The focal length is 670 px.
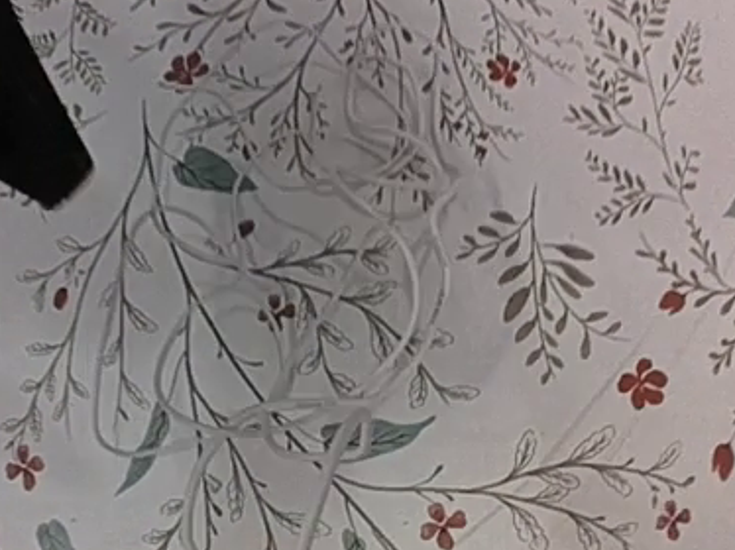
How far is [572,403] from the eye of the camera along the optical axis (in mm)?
207

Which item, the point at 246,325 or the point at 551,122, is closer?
the point at 246,325

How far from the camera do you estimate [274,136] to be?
0.243 metres

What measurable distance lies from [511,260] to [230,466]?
0.374 ft

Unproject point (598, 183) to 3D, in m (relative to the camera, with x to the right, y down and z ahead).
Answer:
(0.084, -0.032, 0.232)

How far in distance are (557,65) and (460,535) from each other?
0.176m

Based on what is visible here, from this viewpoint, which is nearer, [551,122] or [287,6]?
[551,122]

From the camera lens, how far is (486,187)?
23.3 cm

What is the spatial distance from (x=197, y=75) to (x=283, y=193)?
66 millimetres

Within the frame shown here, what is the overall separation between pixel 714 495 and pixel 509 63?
0.572 ft

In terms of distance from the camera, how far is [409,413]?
207 millimetres

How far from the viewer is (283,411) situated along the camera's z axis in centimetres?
20.9

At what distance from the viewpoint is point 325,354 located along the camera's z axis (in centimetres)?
21.5

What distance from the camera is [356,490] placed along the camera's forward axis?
200 millimetres

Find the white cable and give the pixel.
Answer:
(317,495)

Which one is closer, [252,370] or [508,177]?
[252,370]

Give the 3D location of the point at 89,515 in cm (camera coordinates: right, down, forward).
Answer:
(-8.9, 8.0, 19.7)

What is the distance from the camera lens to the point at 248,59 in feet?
0.837
